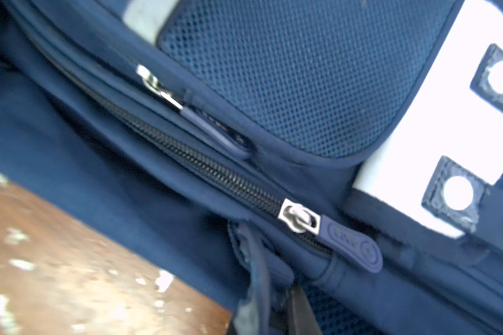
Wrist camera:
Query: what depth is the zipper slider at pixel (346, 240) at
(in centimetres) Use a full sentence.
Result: Looking through the camera, the zipper slider at pixel (346, 240) is about 9.8 centimetres away.
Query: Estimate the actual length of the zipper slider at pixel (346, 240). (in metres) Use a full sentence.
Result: The estimate for the length of the zipper slider at pixel (346, 240) is 0.051 metres.
